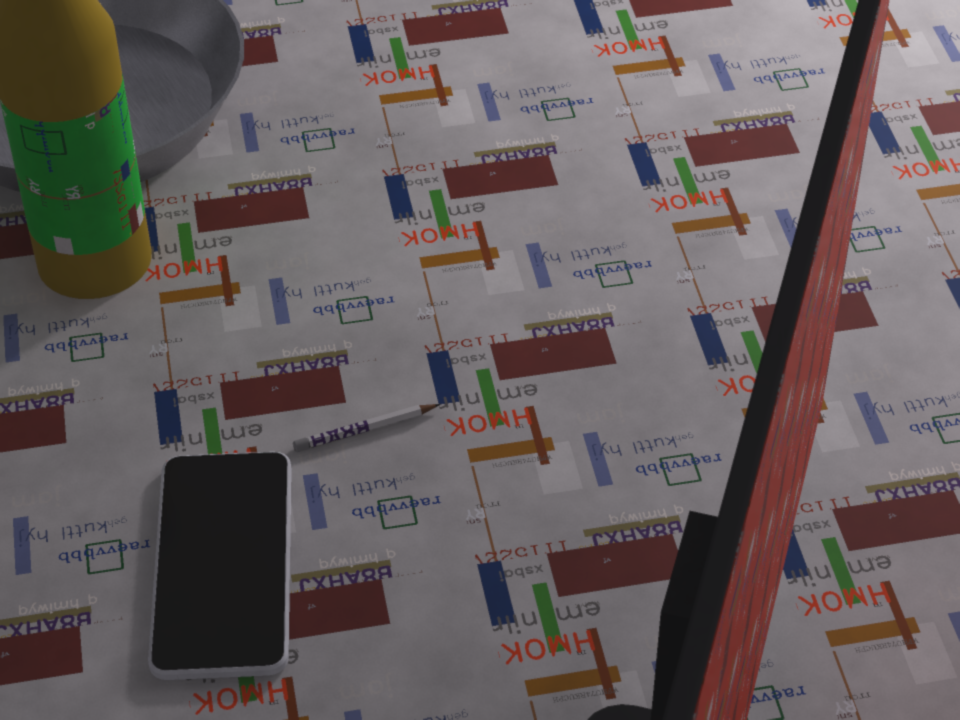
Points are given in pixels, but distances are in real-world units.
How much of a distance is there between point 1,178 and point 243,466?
30.9 cm

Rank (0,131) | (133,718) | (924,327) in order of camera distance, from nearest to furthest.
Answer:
(133,718) < (924,327) < (0,131)

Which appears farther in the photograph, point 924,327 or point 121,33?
point 121,33

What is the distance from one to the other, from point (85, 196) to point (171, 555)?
24.5 centimetres

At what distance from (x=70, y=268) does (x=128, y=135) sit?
101mm

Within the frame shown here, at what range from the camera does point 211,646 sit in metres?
1.16

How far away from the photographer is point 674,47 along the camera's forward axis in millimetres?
1543

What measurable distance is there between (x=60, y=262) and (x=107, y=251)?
3.2 cm

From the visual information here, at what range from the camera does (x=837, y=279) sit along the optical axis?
40.01 inches

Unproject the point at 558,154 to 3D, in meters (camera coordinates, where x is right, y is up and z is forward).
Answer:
(0.055, 0.144, 1.461)

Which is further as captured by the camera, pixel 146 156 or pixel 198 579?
pixel 146 156

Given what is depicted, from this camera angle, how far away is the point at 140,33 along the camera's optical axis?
5.093ft

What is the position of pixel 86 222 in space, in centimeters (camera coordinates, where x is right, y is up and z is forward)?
(-24.8, 8.7, 131.6)

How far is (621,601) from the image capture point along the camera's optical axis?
46.93 inches

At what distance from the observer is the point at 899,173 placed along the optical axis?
4.740ft

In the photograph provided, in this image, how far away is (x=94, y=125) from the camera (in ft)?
4.16

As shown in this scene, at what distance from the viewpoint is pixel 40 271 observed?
136.9 centimetres
